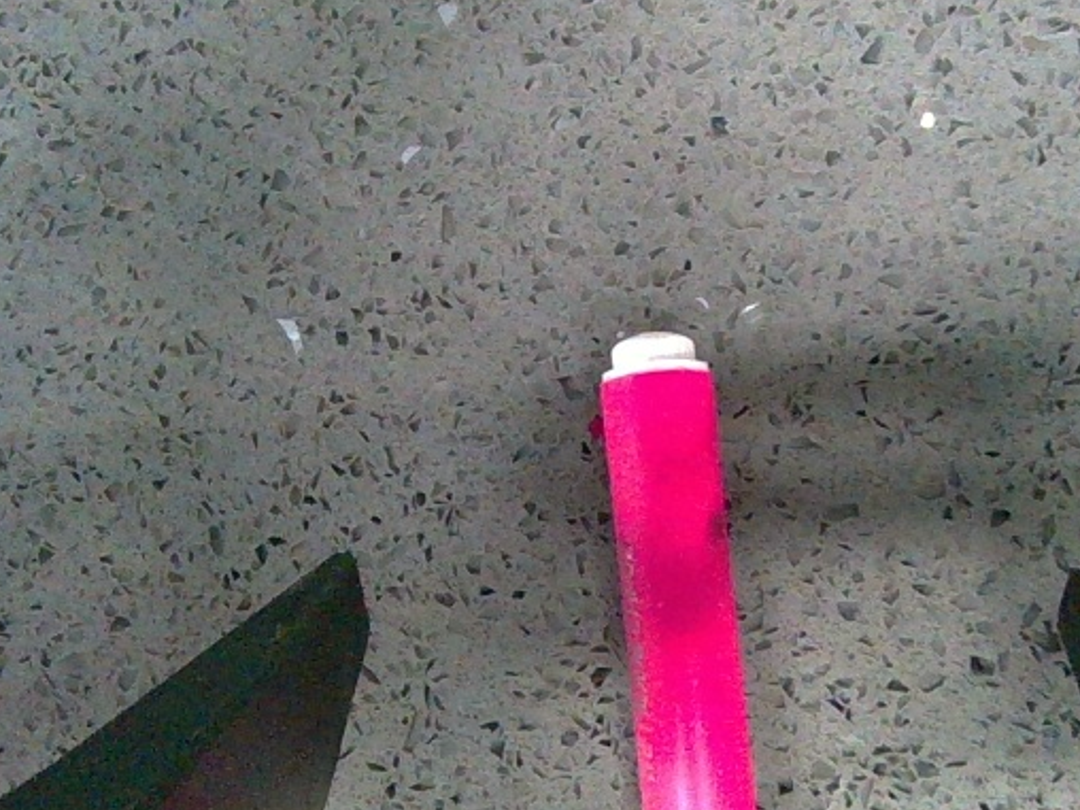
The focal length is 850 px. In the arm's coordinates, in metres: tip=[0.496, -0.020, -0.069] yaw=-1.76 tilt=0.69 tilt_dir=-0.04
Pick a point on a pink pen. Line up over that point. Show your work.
Pink pen: at (683, 615)
Where the gripper would land: (696, 579)
Error right in the picture ≈ -0.002 m
Error up in the picture ≈ -0.004 m
Picture right, in the arm's axes = (cos(yaw), sin(yaw)) = (cos(-1.76), sin(-1.76)) = (-0.188, -0.982)
Picture up, in the arm's axes = (-sin(yaw), cos(yaw)) = (0.982, -0.188)
Move = error right * picture right + error up * picture up = -0.002 * (-0.188, -0.982) + (-0.004) * (0.982, -0.188) = (-0.004, 0.003) m
Goal = tip + move = (0.496, -0.020) + (-0.004, 0.003) = (0.492, -0.017) m
Length of the move = sqrt((-0.004)^2 + 0.003^2) = 0.005 m
Lined up before moving (within 0.02 m)? 0.005 < 0.02, so yes
